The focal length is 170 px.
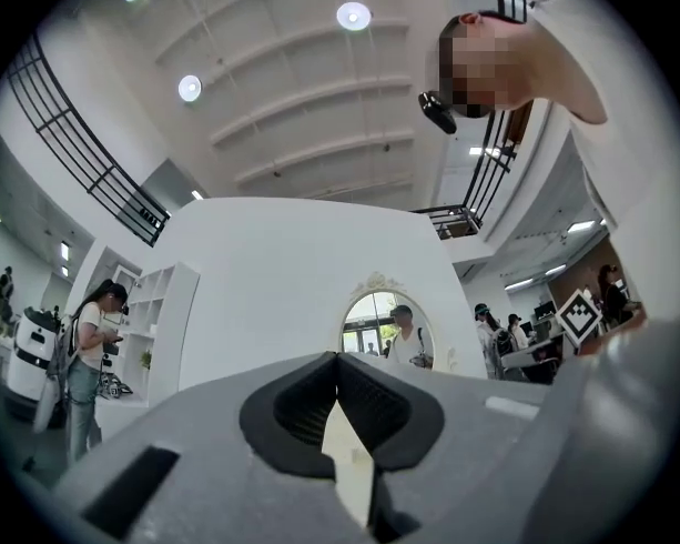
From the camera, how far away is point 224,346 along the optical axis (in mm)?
960

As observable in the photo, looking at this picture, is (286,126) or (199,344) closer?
(199,344)

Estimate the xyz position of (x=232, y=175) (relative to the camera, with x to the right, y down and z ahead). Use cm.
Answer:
(-349.7, -313.3, 441.6)

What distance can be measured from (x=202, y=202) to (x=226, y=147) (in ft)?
10.055

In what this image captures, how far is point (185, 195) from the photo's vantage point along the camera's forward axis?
3.188 metres

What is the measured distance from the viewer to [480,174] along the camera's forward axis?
265.9 cm

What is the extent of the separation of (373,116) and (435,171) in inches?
101.36

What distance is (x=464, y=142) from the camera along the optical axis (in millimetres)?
3436

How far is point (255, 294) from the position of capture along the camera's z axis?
3.630ft

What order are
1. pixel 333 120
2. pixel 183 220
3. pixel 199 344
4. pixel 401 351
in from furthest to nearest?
pixel 333 120
pixel 183 220
pixel 199 344
pixel 401 351

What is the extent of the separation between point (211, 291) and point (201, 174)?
4504 mm

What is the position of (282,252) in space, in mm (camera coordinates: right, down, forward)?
(-442, -149, 1236)

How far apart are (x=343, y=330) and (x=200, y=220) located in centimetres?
242.8

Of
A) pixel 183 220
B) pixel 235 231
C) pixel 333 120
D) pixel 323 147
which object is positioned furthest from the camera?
pixel 323 147

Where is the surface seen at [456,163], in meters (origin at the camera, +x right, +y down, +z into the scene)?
(3.629, -3.329, 4.038)

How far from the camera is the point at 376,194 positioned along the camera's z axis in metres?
5.424

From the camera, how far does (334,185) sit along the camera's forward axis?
5142 mm

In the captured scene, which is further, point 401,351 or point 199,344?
point 199,344

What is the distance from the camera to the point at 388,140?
3.877 meters

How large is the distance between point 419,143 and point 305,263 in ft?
17.017

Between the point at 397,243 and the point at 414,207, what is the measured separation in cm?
556.0

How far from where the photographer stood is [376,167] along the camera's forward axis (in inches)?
181.29
